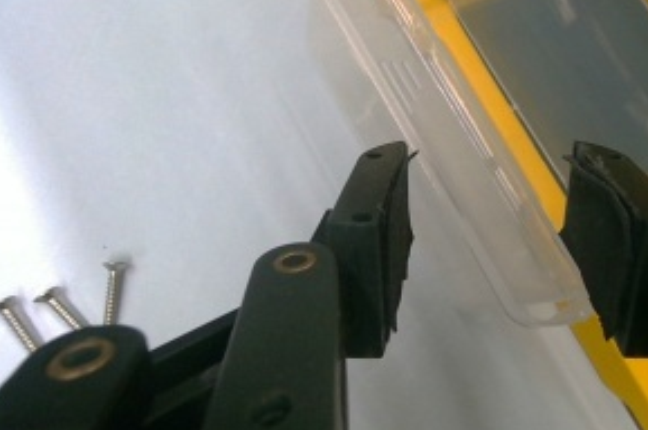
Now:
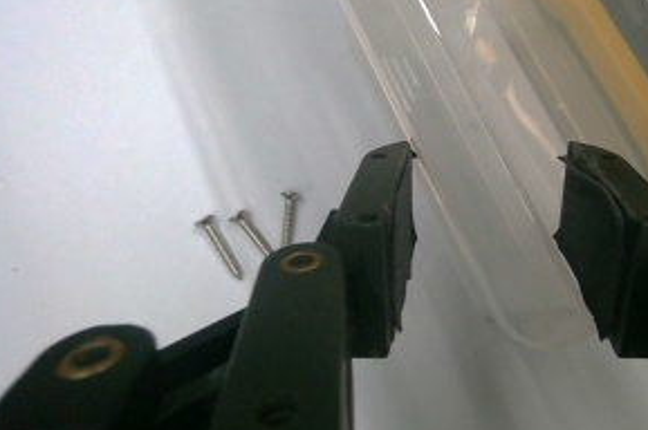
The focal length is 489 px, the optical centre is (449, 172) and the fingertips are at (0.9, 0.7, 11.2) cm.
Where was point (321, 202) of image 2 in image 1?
[156, 268]
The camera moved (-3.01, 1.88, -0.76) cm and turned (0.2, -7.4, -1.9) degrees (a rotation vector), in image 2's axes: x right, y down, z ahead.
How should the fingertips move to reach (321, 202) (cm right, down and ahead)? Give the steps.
In image 1: (156, 268)
Lens distortion: small
With the camera's turn undone = (156, 268) rotated by (-0.2, 7.4, 1.9) degrees = (233, 255)
Parallax in x = 233 − 321 = -88 px
Pixels from centre = 233 − 449 = -216 px
Depth = (focal length × move right − pixels from centre × move ahead) ÷ parallax = (489 × (-3.01) − (-216) × (-0.76)) ÷ (-88) = (-1471.89 − 164.16) ÷ (-88) = -1636.05 ÷ (-88) = 18.6 cm
Right of the camera = (x − centre x) × depth ÷ focal length = (321 − 449) × 18.6 ÷ 489 = -4.9 cm
Down from the camera = (y − centre y) × depth ÷ focal length = (202 − 172) × 18.6 ÷ 489 = 1.1 cm
Offset = (right, down, depth) − fingertips = (-4.9, 1.1, 18.6) − (0.9, 0.7, 11.2) = (-5.8, 0.4, 7.4) cm
If I closed now, would that point be between the fingertips? no
